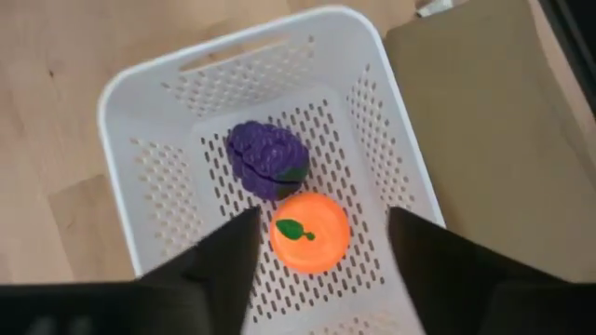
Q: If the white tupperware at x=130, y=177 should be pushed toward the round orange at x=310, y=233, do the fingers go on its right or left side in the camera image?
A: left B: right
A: A
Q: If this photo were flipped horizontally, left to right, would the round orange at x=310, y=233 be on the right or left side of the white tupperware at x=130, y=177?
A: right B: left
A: B
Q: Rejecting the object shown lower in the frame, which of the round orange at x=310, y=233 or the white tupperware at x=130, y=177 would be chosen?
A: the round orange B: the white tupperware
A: B
